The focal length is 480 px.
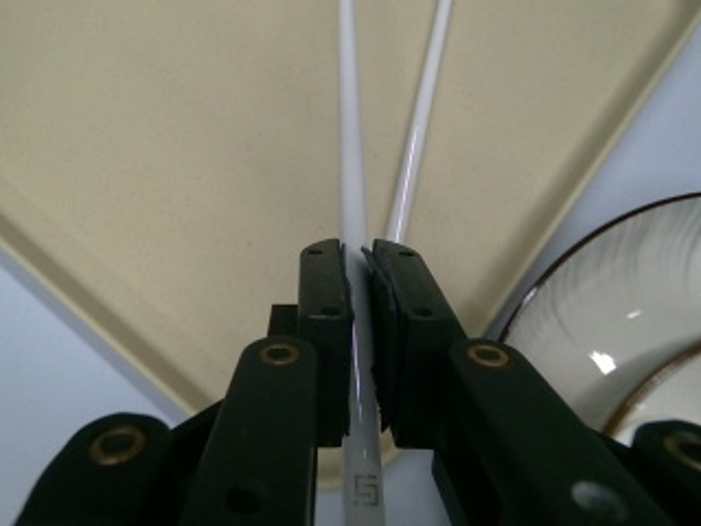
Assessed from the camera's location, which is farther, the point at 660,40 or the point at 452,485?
the point at 660,40

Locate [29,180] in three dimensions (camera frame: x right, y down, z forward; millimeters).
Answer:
(-153, -39, 214)

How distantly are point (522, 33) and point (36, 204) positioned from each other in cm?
24.8

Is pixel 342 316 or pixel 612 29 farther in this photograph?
pixel 612 29

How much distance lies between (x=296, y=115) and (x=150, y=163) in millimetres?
74

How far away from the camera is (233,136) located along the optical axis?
0.226 metres

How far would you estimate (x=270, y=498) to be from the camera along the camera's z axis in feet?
0.158

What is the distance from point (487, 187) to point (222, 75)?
13.9cm

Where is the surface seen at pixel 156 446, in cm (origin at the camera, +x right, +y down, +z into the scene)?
(-2.4, 2.3, 5.7)

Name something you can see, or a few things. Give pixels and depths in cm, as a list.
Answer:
- white chopstick (364, 487): 9.1 cm

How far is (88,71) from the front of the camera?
0.737 ft

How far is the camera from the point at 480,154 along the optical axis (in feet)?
0.760

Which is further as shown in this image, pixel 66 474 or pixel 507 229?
pixel 507 229

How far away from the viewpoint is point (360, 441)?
9.1 centimetres

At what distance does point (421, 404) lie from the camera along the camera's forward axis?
0.081 metres

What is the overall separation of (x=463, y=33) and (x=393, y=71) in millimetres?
40

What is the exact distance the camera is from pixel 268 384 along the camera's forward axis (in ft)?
0.213

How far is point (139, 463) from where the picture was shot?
5.4 centimetres
